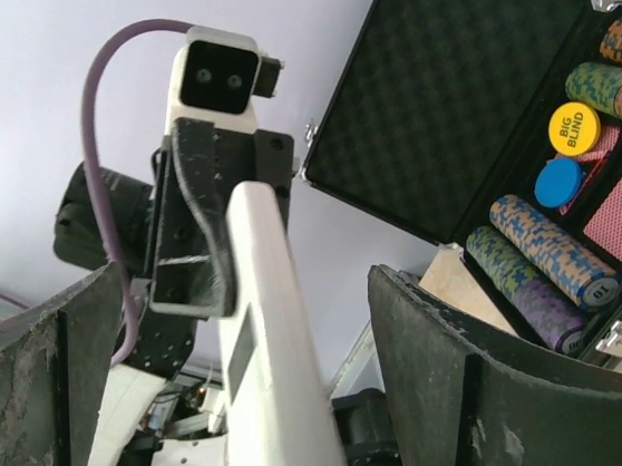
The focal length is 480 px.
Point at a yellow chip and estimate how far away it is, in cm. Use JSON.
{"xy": [574, 123], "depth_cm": 45.0}
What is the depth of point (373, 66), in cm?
55.3
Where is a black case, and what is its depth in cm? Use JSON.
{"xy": [478, 34], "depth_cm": 51.1}
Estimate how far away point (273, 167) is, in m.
0.253
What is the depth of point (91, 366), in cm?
11.9
